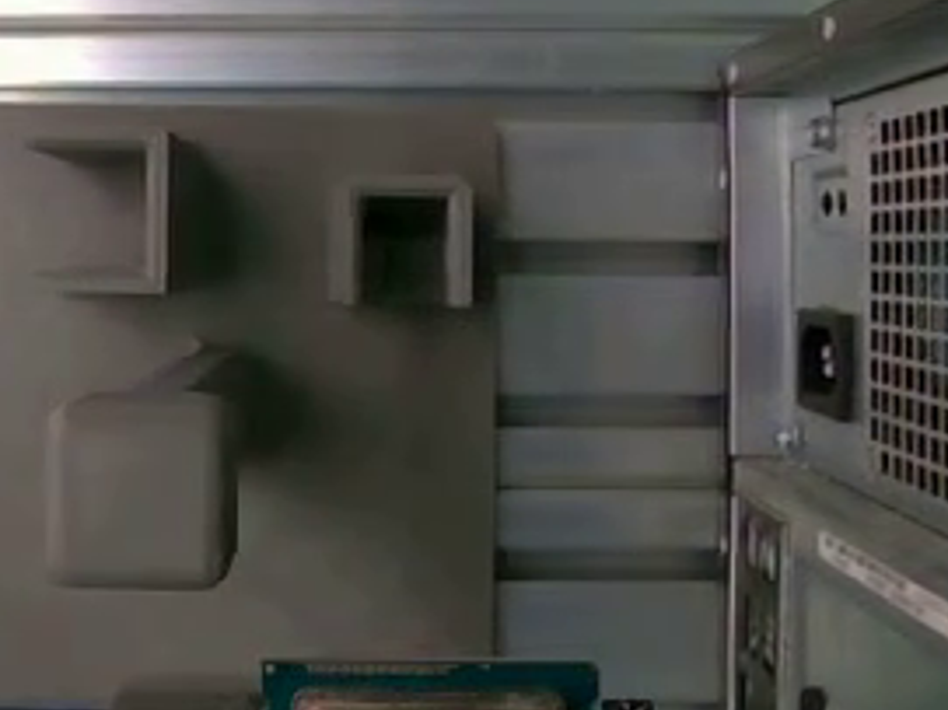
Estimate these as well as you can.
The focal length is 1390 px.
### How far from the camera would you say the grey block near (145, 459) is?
About 214 mm.

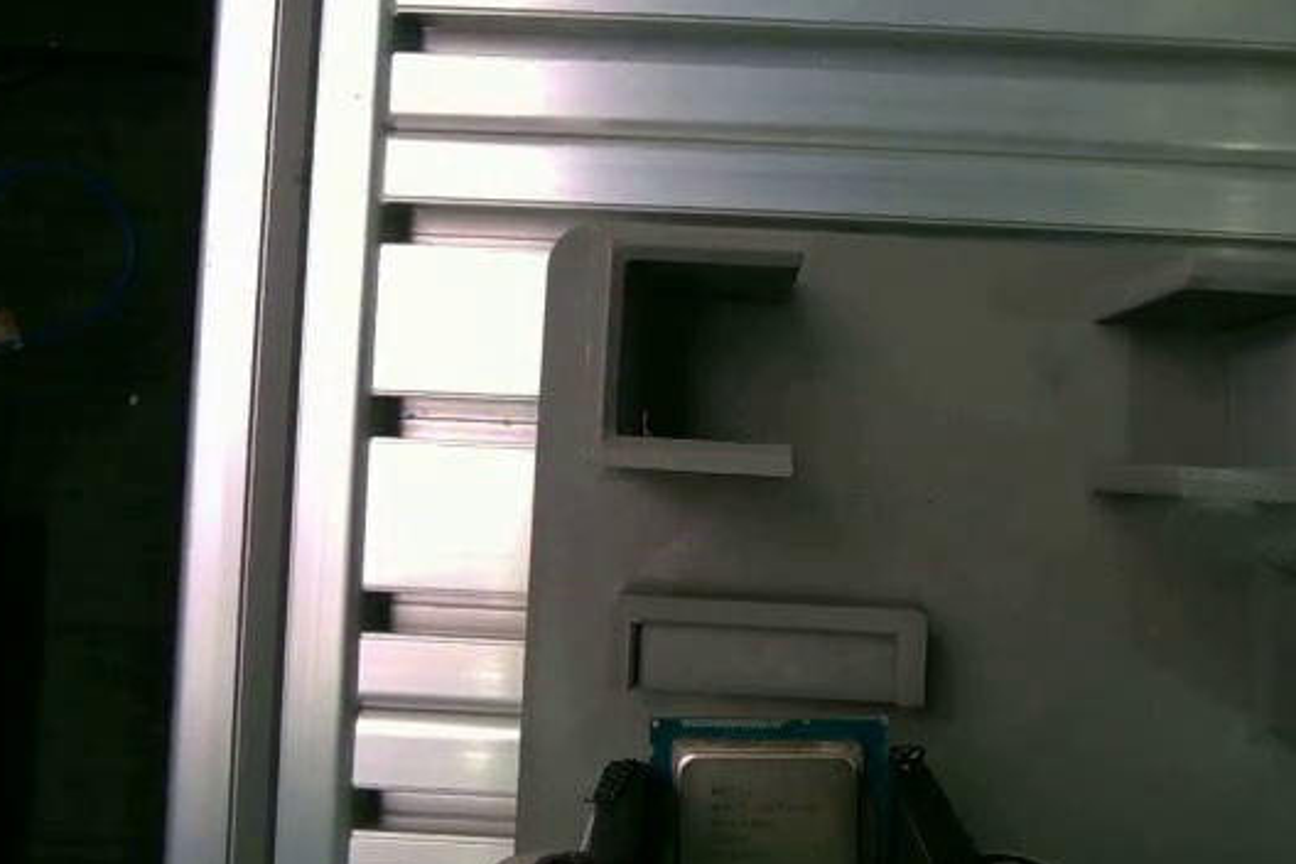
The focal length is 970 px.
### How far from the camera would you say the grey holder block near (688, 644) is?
About 181 mm.

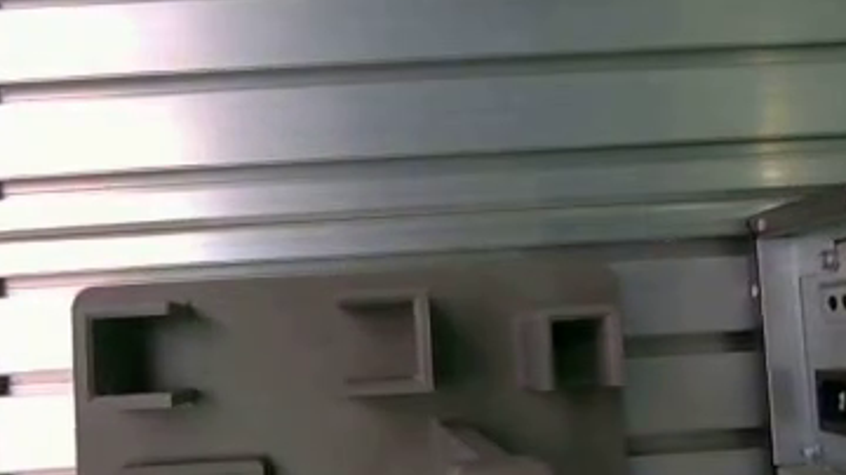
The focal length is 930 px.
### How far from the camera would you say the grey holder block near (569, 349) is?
About 365 mm.

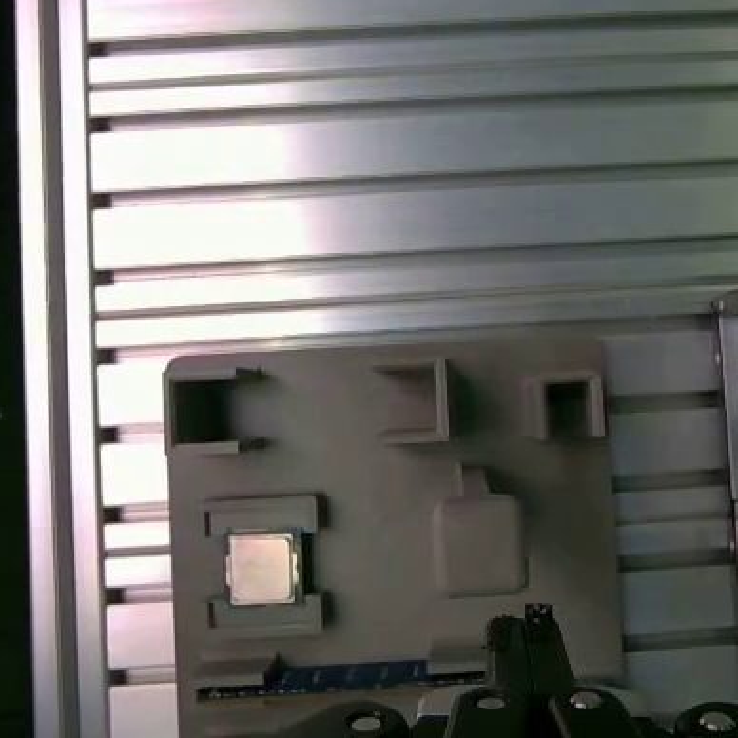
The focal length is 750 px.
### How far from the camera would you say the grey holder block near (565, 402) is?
About 365 mm.

